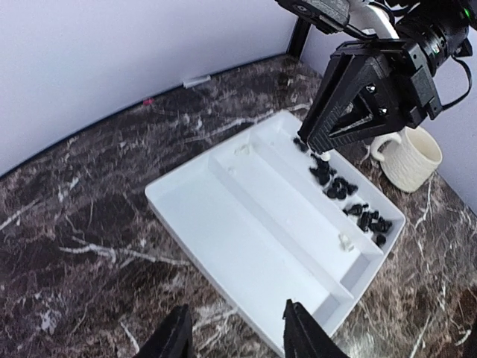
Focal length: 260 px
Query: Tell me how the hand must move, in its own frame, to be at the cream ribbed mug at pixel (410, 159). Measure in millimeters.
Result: 293mm to the right, 27mm down and 277mm forward
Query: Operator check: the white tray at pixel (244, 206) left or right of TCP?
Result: Right
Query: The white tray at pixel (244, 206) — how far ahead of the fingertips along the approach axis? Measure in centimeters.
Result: 23.1cm
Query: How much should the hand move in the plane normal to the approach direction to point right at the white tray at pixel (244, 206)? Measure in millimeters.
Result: 12mm to the right and 82mm down
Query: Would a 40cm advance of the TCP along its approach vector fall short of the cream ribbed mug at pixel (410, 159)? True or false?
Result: False
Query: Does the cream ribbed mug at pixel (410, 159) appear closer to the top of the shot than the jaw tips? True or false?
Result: True
